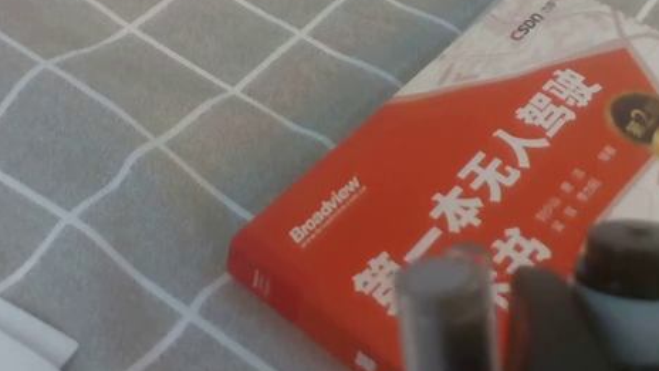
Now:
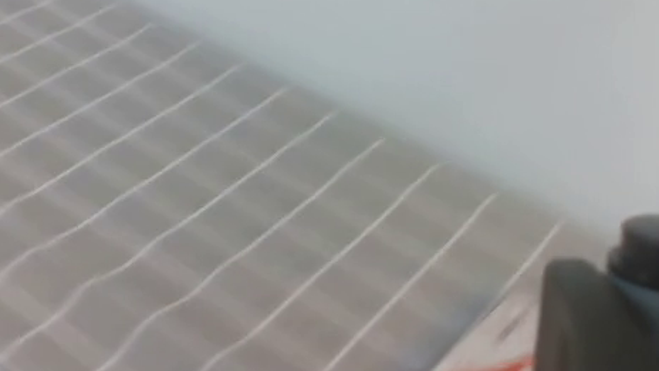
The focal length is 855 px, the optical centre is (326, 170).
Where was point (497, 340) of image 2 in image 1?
[511, 38]
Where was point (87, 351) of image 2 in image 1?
out of view
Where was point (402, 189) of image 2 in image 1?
out of view
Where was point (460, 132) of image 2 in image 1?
out of view
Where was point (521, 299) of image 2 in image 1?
out of view
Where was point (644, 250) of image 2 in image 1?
on the gripper
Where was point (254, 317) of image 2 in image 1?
[130, 7]
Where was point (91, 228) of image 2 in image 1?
out of view
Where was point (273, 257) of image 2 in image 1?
out of view
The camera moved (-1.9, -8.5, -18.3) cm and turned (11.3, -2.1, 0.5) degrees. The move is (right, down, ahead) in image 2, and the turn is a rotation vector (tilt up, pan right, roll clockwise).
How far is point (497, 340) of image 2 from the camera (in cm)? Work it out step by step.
In image 1: (511, 38)
Lens distortion: small
Without the rotation = (511, 38) rotated by (-11.3, 2.1, -0.5) degrees = (542, 206)
Disparity in y = 206 − 340 = -134 px
Pixels from centre = 206 − 170 = 36 px
Depth = (focal length × move down − pixels from centre × move ahead) / disparity = (855 × (-8.5) − 36 × (-18.3)) / (-134) = (-7267.5 − (-658.8)) / (-134) = -6608.7 / (-134) = 49.3 cm
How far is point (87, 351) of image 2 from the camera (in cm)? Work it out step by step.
In image 1: out of view, so can't triangulate
Depth by eye ≈ 48.8 cm
